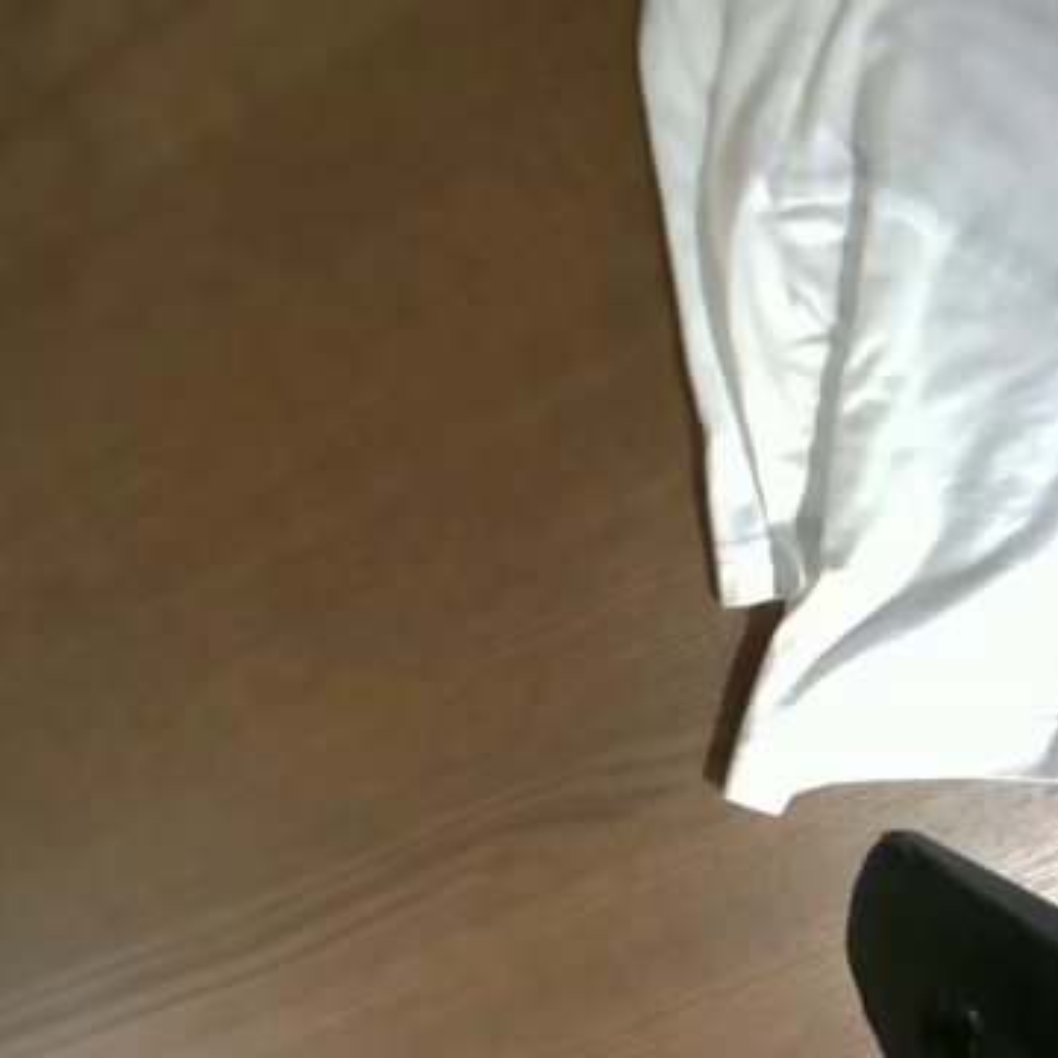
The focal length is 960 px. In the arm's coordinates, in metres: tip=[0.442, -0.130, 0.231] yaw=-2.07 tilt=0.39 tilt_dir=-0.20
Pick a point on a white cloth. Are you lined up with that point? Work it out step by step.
White cloth: at (1012, 195)
Where the gripper would land: (498, 586)
Gap right in the picture ≈ 0.157 m
Gap up in the picture ≈ 0.126 m
Picture right, in the arm's axes = (cos(yaw), sin(yaw)) = (cos(-2.07), sin(-2.07)) = (-0.479, -0.878)
Picture up, in the arm's axes = (-sin(yaw), cos(yaw)) = (0.878, -0.479)
Move = gap right × picture right + gap up × picture up = 0.157 × (-0.479, -0.878) + 0.126 × (0.878, -0.479) = (0.035, -0.198) m
New position = tip + move = (0.442, -0.130) + (0.035, -0.198) = (0.477, -0.328) m
Length of the move = √(0.035² + (-0.198)²) = 0.201 m
Lined up (within 0.02 m)? 0.201 ≥ 0.02, so no
